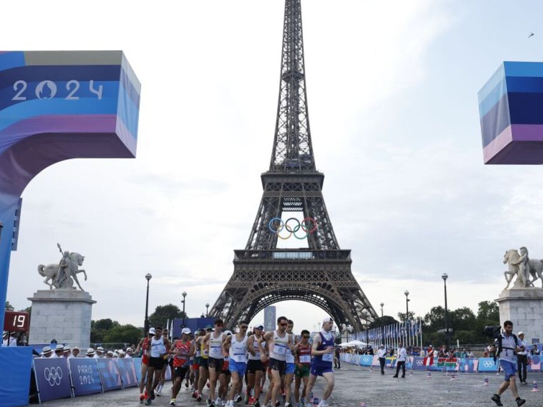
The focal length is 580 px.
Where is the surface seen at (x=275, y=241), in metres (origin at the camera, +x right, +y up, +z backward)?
(0.47, -4.24, -64.77)

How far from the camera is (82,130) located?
1304 cm

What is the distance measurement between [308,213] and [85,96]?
181 ft

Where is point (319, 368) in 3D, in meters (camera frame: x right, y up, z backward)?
(0.98, -3.38, -11.86)

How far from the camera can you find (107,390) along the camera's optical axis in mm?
19044

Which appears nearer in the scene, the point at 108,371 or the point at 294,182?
the point at 108,371

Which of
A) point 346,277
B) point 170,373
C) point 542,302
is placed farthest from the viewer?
point 346,277

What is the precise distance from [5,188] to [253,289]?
156 ft

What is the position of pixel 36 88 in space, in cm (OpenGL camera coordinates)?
(-547, 269, -1332)

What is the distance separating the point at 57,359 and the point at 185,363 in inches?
145

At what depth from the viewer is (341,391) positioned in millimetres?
18212

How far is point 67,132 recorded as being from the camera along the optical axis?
514 inches

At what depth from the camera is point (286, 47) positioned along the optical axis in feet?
248

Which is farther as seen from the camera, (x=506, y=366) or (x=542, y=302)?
(x=542, y=302)

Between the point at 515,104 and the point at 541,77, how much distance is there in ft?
3.61

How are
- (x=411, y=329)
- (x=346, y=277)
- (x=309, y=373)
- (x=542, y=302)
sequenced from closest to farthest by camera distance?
(x=309, y=373)
(x=542, y=302)
(x=411, y=329)
(x=346, y=277)

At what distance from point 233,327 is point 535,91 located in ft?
159

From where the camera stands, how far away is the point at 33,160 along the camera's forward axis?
14.3 meters

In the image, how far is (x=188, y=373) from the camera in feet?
67.9

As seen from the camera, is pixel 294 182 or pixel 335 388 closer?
pixel 335 388

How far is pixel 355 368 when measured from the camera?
135 feet

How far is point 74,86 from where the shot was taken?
13368 mm

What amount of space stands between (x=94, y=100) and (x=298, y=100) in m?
62.4
